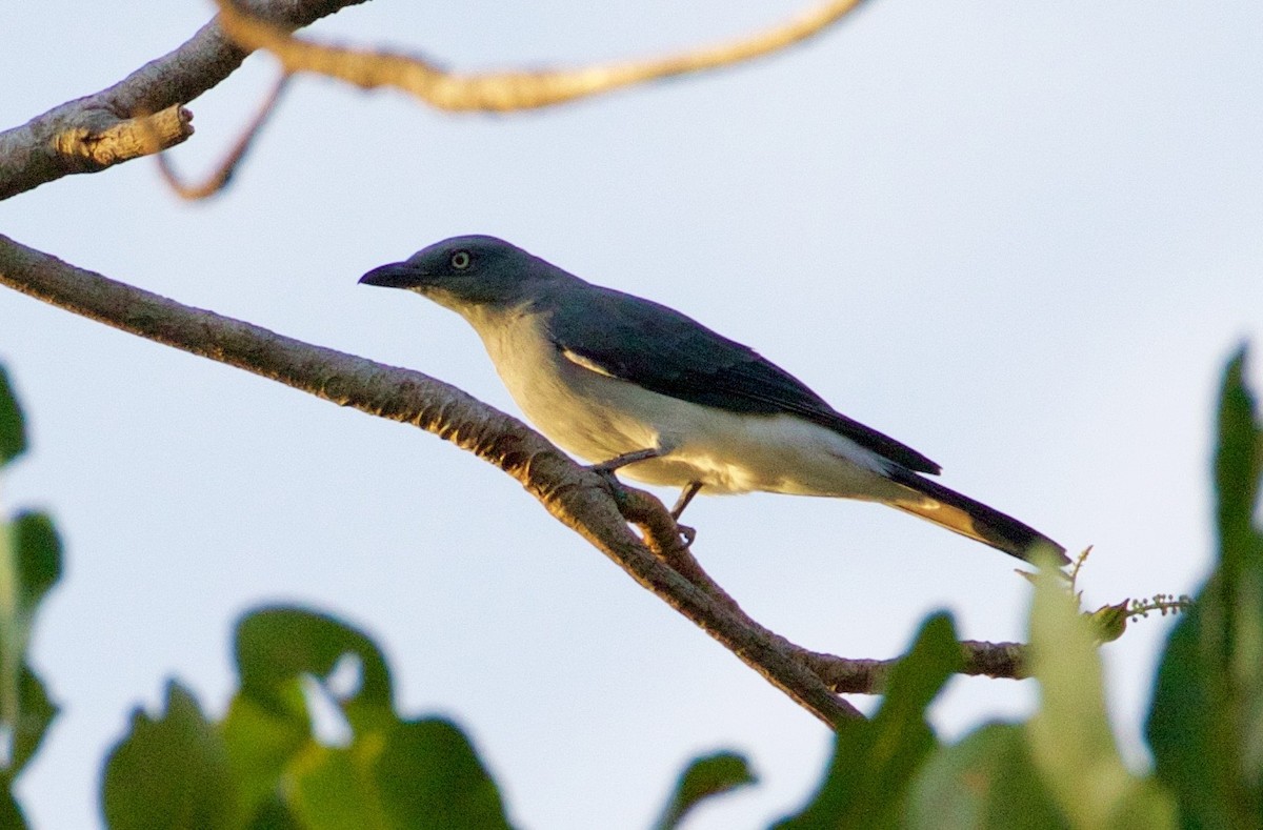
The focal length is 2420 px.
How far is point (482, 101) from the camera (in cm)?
34.7
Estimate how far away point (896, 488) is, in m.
0.769
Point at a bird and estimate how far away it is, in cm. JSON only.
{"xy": [674, 397], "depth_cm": 76.9}
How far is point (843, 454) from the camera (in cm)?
77.4
